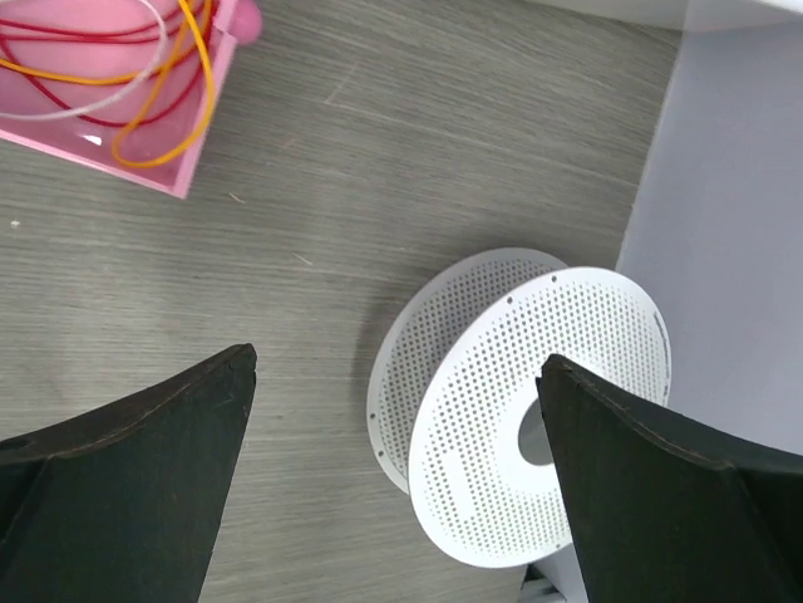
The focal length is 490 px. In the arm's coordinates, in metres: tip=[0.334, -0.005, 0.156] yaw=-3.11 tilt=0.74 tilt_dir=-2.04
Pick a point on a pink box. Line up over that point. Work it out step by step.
Pink box: at (73, 138)
Spot straight below the gripper: (296, 276)
Error right in the picture ≈ -0.097 m
Error up in the picture ≈ 0.070 m
Picture right, in the arm's axes = (cos(yaw), sin(yaw)) = (cos(-3.11), sin(-3.11)) = (-1.000, -0.032)
Picture up, in the arm's axes = (-sin(yaw), cos(yaw)) = (0.032, -1.000)
Move = error right × picture right + error up × picture up = -0.097 × (-1.000, -0.032) + 0.070 × (0.032, -1.000) = (0.099, -0.067) m
Target = tip + move = (0.334, -0.005) + (0.099, -0.067) = (0.433, -0.072) m
Length of the move = √(0.099² + (-0.067)²) = 0.120 m
Lined up to begin with (within 0.02 m)? 0.120 ≥ 0.02, so no
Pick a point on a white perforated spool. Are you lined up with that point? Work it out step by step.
White perforated spool: at (442, 310)
Spot straight below the gripper: (296, 276)
Error right in the picture ≈ 0.094 m
Error up in the picture ≈ -0.031 m
Picture right, in the arm's axes = (cos(yaw), sin(yaw)) = (cos(-3.11), sin(-3.11)) = (-1.000, -0.032)
Picture up, in the arm's axes = (-sin(yaw), cos(yaw)) = (0.032, -1.000)
Move = error right × picture right + error up × picture up = 0.094 × (-1.000, -0.032) + (-0.031) × (0.032, -1.000) = (-0.095, 0.028) m
Target = tip + move = (0.334, -0.005) + (-0.095, 0.028) = (0.239, 0.023) m
Length of the move = √((-0.095)² + 0.028²) = 0.099 m
Lined up (within 0.02 m)? 0.099 ≥ 0.02, so no
